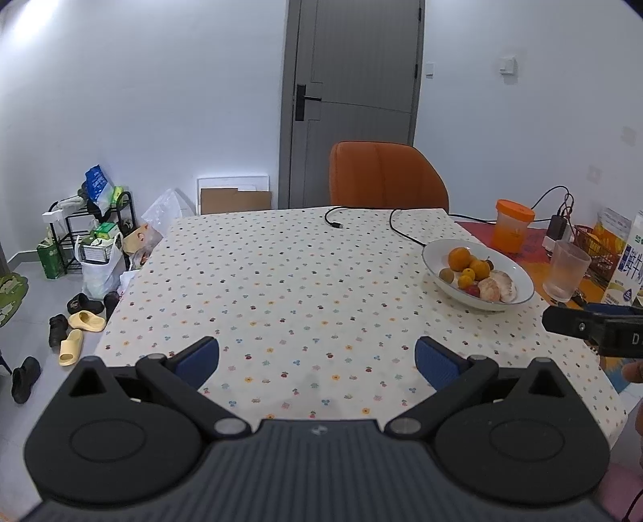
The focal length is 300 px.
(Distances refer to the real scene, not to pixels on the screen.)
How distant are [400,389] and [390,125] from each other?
1.870 metres

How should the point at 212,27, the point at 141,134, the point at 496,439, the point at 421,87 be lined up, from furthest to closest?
the point at 421,87 → the point at 141,134 → the point at 212,27 → the point at 496,439

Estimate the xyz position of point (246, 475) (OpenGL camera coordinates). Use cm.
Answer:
(-1.3, -3.8, -4.4)

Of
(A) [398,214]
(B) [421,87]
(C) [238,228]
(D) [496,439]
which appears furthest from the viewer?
(B) [421,87]

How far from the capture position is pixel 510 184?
1.061 metres

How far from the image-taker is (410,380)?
11.43 inches

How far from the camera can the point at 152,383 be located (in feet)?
0.239

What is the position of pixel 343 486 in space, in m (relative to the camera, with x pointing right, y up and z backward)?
(0.004, -0.039, -0.042)

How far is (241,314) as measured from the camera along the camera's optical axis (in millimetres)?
372

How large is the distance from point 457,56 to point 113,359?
1865mm

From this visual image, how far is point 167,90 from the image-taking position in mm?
1397

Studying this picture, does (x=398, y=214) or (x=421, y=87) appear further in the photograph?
(x=421, y=87)

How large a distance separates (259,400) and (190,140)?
5.819ft

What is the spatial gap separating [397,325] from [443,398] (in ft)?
1.014

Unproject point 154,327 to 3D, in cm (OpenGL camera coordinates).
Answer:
(-20.7, -7.5, -33.0)

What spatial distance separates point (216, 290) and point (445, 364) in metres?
0.364

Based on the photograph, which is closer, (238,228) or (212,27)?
(238,228)

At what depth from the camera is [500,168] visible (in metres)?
1.110

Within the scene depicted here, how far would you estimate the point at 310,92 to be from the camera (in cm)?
158.6

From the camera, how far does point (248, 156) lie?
172.9 centimetres

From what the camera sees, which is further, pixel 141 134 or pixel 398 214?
pixel 141 134

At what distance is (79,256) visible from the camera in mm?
1360

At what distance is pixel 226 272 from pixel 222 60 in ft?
5.254
